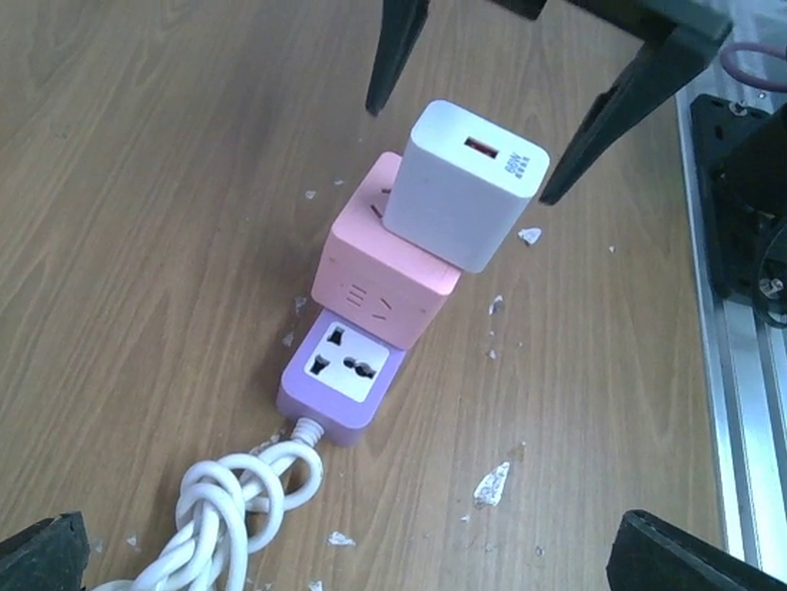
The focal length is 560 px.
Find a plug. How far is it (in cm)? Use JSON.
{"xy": [472, 186], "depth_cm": 20.2}
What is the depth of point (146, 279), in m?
0.317
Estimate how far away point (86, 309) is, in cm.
30.3
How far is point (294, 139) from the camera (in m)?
0.378
